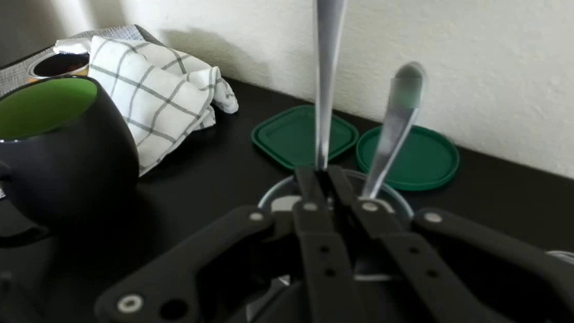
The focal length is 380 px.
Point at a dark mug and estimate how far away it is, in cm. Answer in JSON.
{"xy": [55, 137], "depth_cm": 25.4}
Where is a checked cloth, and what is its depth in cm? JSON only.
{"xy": [164, 86], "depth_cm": 40.4}
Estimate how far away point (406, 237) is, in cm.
10.3
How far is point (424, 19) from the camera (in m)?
0.32
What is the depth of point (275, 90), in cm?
48.2
